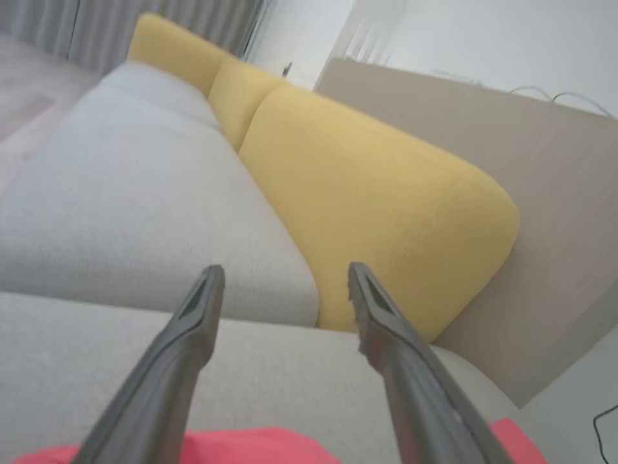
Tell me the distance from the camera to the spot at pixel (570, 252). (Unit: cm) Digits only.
64.2

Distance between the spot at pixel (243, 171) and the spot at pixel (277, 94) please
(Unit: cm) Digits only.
44.6

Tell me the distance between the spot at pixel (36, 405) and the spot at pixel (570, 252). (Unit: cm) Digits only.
82.9

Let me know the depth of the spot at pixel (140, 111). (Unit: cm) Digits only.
94.6

